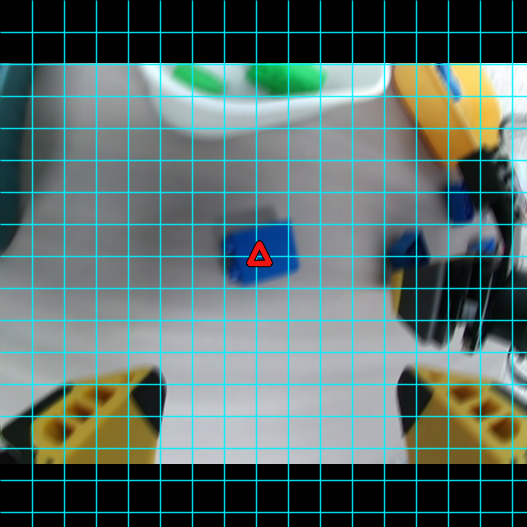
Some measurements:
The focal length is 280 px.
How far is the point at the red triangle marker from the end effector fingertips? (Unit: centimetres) Roughly 8.9 centimeters.
